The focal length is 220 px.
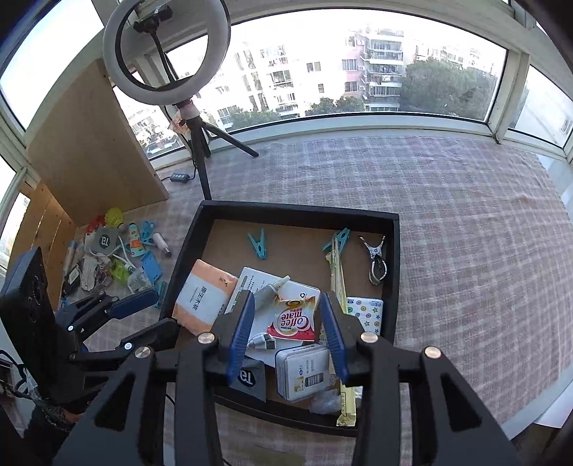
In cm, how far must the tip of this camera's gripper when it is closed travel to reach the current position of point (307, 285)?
20.6

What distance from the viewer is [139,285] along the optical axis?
370mm

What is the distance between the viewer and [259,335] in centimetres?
27.2

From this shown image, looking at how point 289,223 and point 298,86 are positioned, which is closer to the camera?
point 289,223

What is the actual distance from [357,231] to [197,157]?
329mm

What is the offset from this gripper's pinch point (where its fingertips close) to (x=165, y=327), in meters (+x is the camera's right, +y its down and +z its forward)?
(-0.102, 0.037, 0.023)

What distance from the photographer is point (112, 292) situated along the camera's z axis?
15.94 inches

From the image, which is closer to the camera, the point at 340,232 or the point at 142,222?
the point at 340,232

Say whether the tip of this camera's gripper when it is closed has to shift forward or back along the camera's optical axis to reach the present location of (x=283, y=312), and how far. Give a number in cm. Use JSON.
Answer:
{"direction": "forward", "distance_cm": 15.0}

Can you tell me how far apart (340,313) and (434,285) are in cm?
28.7

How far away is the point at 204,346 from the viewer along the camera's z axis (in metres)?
0.072

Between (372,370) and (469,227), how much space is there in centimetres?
41.0

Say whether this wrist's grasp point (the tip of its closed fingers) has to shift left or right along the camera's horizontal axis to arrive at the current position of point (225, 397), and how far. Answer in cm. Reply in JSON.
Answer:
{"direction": "left", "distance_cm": 8.5}

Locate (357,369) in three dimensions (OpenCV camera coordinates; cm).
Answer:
(2.5, 4.6, 6.5)

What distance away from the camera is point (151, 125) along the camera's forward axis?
1.524 feet

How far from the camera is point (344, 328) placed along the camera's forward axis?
8.5 cm

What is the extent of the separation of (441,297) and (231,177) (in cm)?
47.7

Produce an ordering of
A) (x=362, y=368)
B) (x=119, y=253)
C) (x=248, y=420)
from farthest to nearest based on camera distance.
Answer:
1. (x=119, y=253)
2. (x=248, y=420)
3. (x=362, y=368)

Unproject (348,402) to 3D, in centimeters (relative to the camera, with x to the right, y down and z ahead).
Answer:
(7.6, 20.4, 21.2)

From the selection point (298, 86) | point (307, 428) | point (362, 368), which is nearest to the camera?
point (362, 368)

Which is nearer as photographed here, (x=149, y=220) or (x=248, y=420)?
(x=248, y=420)

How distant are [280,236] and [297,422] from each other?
0.291 meters

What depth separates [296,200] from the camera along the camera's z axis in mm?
408

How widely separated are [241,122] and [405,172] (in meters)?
0.411

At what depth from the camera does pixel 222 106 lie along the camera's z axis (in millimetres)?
458

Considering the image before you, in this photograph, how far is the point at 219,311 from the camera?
292 millimetres

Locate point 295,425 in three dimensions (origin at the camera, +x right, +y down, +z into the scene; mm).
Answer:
(10, 231, 201)
